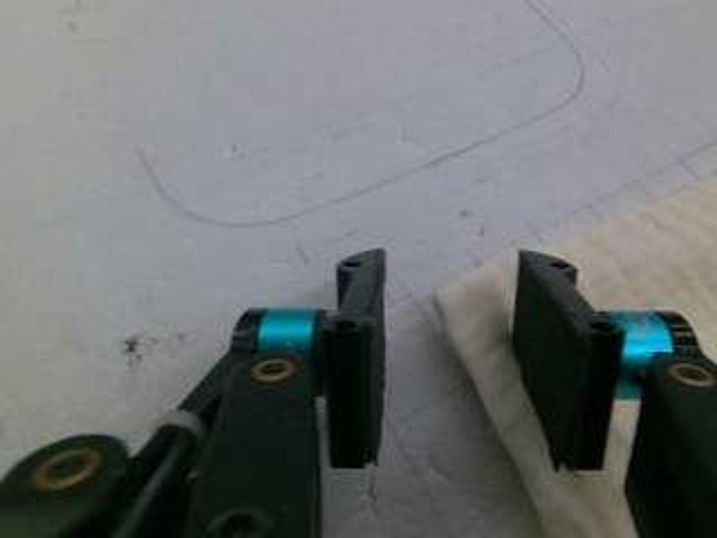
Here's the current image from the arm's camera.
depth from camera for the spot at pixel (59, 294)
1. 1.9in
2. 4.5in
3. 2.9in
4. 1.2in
2. 4.5in
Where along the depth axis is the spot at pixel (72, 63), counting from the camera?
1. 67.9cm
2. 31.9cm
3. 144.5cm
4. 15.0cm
4. 15.0cm
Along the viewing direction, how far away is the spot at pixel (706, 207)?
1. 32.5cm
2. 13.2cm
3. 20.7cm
2. 13.2cm
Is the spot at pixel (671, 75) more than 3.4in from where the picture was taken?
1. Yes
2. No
1. Yes
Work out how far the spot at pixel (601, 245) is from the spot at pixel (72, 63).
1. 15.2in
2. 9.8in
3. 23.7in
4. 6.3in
4. 6.3in
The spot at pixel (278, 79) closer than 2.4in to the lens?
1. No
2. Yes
1. No
